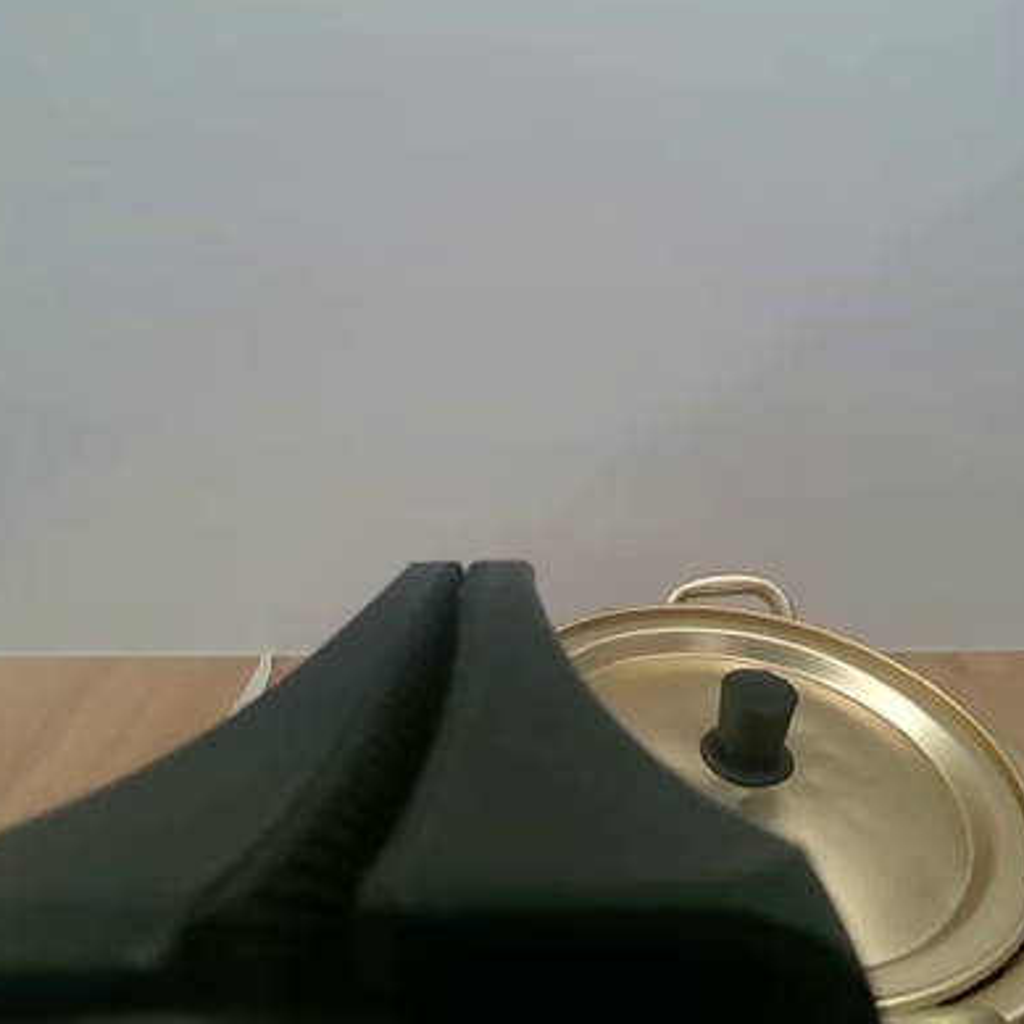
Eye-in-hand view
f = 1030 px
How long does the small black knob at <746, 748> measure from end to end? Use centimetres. About 3.2 cm, I think.
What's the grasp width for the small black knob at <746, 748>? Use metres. roughly 0.021 m
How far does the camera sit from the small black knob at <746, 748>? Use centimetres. Roughly 29.2 cm from the viewpoint.
